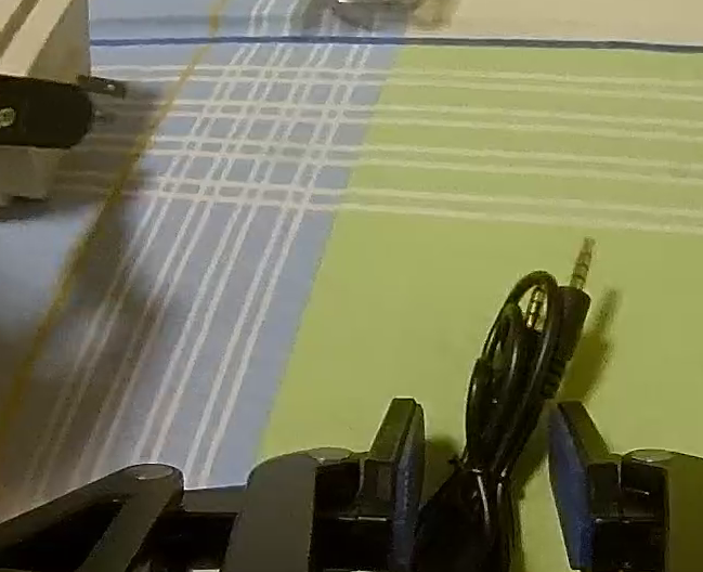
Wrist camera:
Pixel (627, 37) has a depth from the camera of 24.6 cm.
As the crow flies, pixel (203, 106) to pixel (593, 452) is 19.7 cm.
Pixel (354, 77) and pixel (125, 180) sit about 8.2 cm from each other.
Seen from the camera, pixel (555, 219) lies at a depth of 21.1 cm.
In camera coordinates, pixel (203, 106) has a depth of 26.7 cm.
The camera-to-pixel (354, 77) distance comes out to 26.0 cm.
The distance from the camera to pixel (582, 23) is 25.4 cm.
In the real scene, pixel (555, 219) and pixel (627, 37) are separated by 8.1 cm, point to point.
